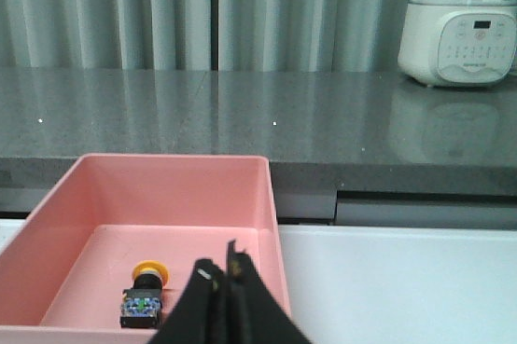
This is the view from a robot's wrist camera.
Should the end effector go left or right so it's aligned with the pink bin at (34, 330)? left
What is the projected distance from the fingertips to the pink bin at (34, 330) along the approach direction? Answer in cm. roughly 14.8cm
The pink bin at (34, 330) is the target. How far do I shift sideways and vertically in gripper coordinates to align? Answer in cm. left by 12.3cm and down by 13.7cm
